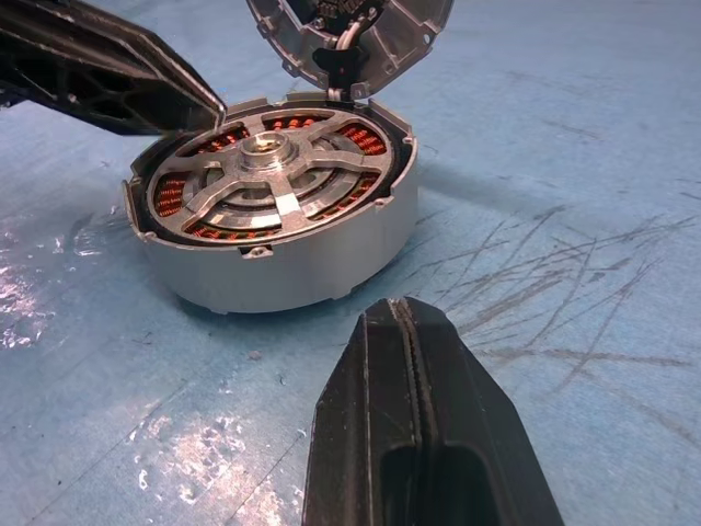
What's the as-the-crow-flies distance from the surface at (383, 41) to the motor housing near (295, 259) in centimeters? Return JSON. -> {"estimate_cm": 8.8}
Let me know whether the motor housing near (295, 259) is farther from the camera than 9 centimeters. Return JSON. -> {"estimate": true}
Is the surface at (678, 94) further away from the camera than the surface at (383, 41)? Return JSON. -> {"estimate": true}
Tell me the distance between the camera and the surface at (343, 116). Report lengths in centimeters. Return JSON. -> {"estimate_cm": 16.5}
